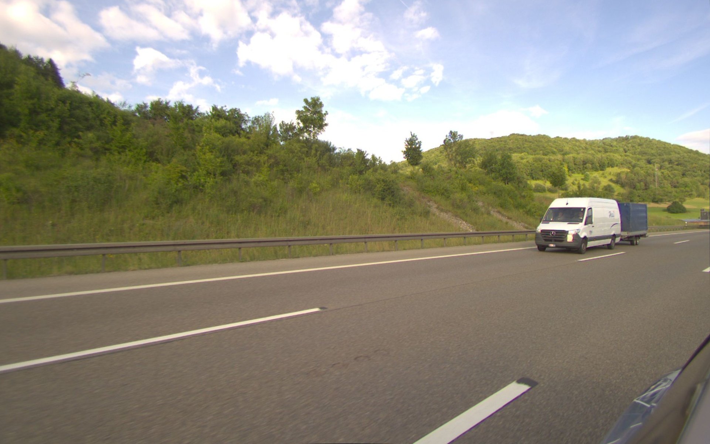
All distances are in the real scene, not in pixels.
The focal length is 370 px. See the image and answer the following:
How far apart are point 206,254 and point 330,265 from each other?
19.6ft

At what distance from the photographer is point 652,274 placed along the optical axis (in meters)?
9.85

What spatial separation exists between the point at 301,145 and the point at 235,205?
13334mm

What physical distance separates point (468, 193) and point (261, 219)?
25.4 metres

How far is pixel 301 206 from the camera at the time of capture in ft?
72.7

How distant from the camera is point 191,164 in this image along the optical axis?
803 inches

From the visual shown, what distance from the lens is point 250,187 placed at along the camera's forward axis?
63.3ft

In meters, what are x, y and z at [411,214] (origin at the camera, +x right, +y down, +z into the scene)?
(4.32, -0.55, 27.98)

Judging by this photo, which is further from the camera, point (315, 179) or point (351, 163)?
point (351, 163)

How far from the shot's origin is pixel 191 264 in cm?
1163

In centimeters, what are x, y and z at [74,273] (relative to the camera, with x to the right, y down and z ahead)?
(-711, 126, 925)

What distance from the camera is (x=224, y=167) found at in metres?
22.2

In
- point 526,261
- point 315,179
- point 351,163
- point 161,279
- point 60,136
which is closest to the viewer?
point 161,279

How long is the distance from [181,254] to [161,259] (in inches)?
69.1

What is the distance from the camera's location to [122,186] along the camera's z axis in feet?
58.9

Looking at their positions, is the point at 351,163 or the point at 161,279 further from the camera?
the point at 351,163

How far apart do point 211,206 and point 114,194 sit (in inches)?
168

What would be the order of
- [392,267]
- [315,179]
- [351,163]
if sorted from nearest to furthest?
1. [392,267]
2. [315,179]
3. [351,163]

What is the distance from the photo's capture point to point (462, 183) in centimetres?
4370

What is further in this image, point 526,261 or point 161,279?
point 526,261

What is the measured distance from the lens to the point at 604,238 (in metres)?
18.1

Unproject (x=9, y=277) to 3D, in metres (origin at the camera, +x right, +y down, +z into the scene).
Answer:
(-8.84, 1.36, 9.28)

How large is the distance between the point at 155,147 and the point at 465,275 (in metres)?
20.0
